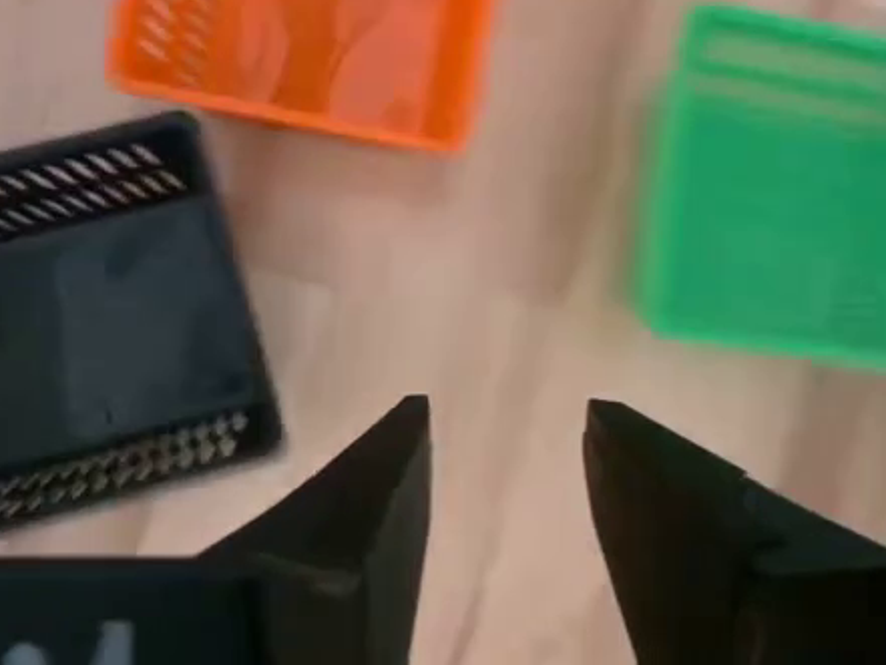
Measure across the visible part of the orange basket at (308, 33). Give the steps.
Physical span: about 11.4 cm
Edge pixels: (107, 46), (487, 46)
Apparent span = 487 - 107 = 380 px
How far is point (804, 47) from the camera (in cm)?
22.6
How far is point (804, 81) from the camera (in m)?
0.25
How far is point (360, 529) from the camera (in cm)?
6.3
